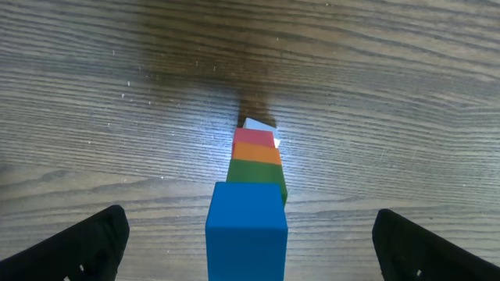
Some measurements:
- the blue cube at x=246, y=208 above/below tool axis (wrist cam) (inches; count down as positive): -0.3
